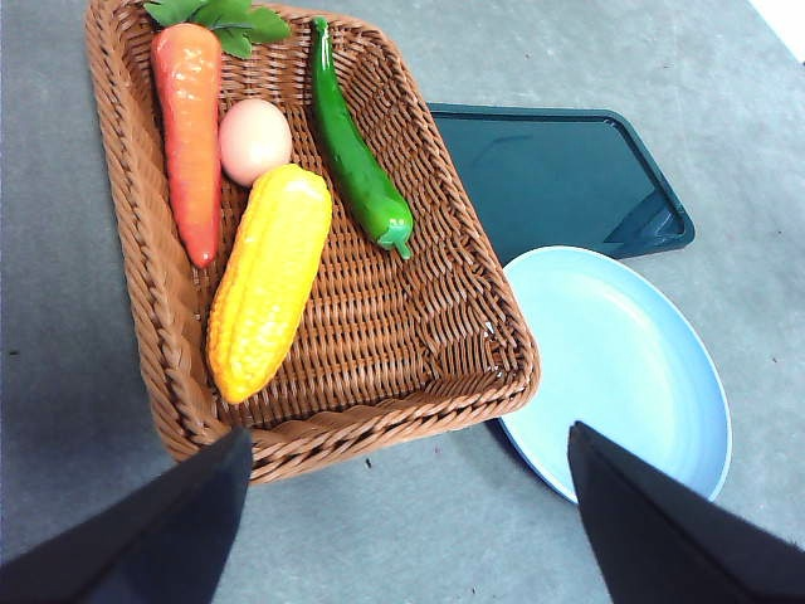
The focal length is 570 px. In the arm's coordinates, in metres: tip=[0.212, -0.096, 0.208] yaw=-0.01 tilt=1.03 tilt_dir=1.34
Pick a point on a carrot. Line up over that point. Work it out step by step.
Carrot: at (203, 28)
Going straight down, the gripper lands at: (273, 595)
Error right in the image: about -0.094 m
Error up in the image: about 0.276 m
Image right, in the arm's axes = (cos(yaw), sin(yaw)) = (cos(-0.01), sin(-0.01)) = (1.000, -0.010)
Image up, in the arm's axes = (-sin(yaw), cos(yaw)) = (0.010, 1.000)
Move = error right * image right + error up * image up = -0.094 * (1.000, -0.010) + 0.276 * (0.010, 1.000) = (-0.091, 0.277) m
New position = tip + move = (0.212, -0.096) + (-0.091, 0.277) = (0.121, 0.181) m
Distance to move = sqrt((-0.091)^2 + 0.277^2) = 0.292 m
Already lined up (within 0.02 m)? 0.292 >= 0.02, so no
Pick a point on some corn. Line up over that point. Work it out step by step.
Corn: at (264, 290)
Going straight down, the gripper lands at: (273, 595)
Error right in the image: about -0.032 m
Error up in the image: about 0.123 m
Image right, in the arm's axes = (cos(yaw), sin(yaw)) = (cos(-0.01), sin(-0.01)) = (1.000, -0.010)
Image up, in the arm's axes = (-sin(yaw), cos(yaw)) = (0.010, 1.000)
Move = error right * image right + error up * image up = -0.032 * (1.000, -0.010) + 0.123 * (0.010, 1.000) = (-0.031, 0.123) m
New position = tip + move = (0.212, -0.096) + (-0.031, 0.123) = (0.181, 0.027) m
Distance to move = sqrt((-0.031)^2 + 0.123^2) = 0.127 m
Already lined up (within 0.02 m)? 0.127 >= 0.02, so no
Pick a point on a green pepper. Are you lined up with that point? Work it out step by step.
Green pepper: at (379, 206)
Going straight down, the gripper lands at: (273, 595)
Error right in the image: about 0.026 m
Error up in the image: about 0.209 m
Image right, in the arm's axes = (cos(yaw), sin(yaw)) = (cos(-0.01), sin(-0.01)) = (1.000, -0.010)
Image up, in the arm's axes = (-sin(yaw), cos(yaw)) = (0.010, 1.000)
Move = error right * image right + error up * image up = 0.026 * (1.000, -0.010) + 0.209 * (0.010, 1.000) = (0.028, 0.209) m
New position = tip + move = (0.212, -0.096) + (0.028, 0.209) = (0.240, 0.113) m
Distance to move = sqrt(0.028^2 + 0.209^2) = 0.211 m
Lined up (within 0.02 m)? 0.211 >= 0.02, so no
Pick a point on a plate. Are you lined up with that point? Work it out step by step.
Plate: at (627, 365)
Going straight down, the gripper lands at: (273, 595)
Error right in the image: about 0.239 m
Error up in the image: about 0.167 m
Image right, in the arm's axes = (cos(yaw), sin(yaw)) = (cos(-0.01), sin(-0.01)) = (1.000, -0.010)
Image up, in the arm's axes = (-sin(yaw), cos(yaw)) = (0.010, 1.000)
Move = error right * image right + error up * image up = 0.239 * (1.000, -0.010) + 0.167 * (0.010, 1.000) = (0.241, 0.165) m
New position = tip + move = (0.212, -0.096) + (0.241, 0.165) = (0.453, 0.069) m
Distance to move = sqrt(0.241^2 + 0.165^2) = 0.292 m
Lined up (within 0.02 m)? 0.292 >= 0.02, so no
